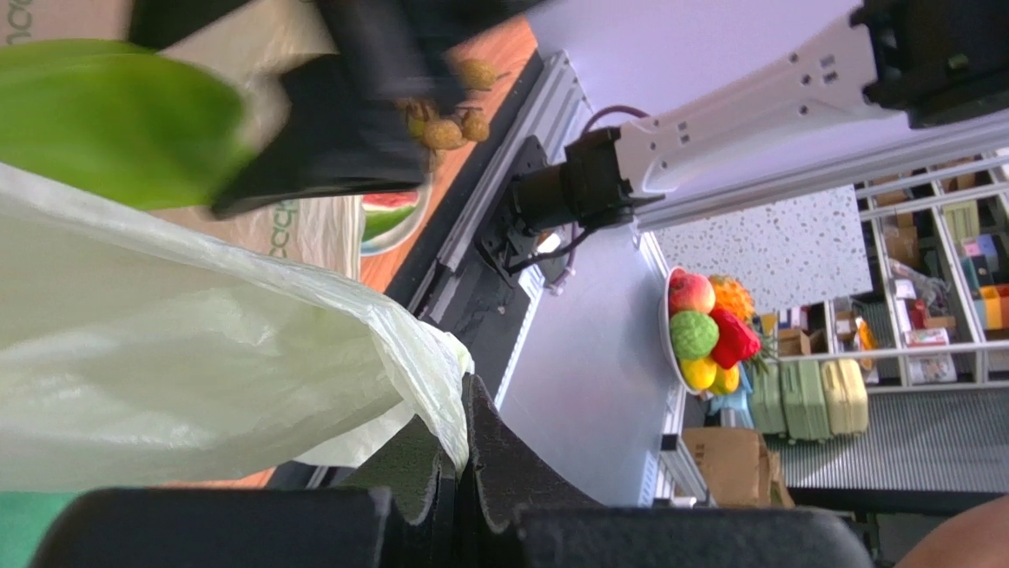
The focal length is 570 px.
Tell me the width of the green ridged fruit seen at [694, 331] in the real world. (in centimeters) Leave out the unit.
6.9
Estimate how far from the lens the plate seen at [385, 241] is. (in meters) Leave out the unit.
0.417
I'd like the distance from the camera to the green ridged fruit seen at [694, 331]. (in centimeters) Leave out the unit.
84.3
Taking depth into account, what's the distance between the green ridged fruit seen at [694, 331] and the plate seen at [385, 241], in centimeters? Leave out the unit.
59.3
